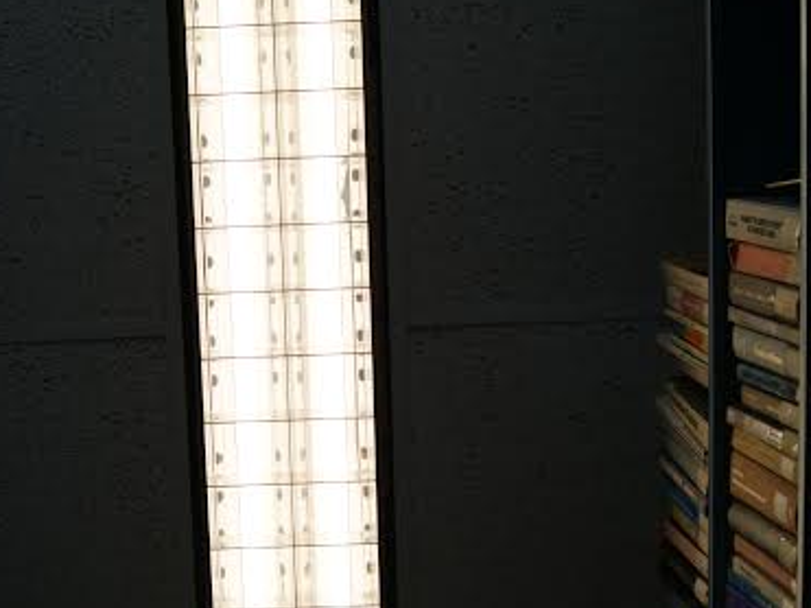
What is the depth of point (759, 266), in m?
1.990
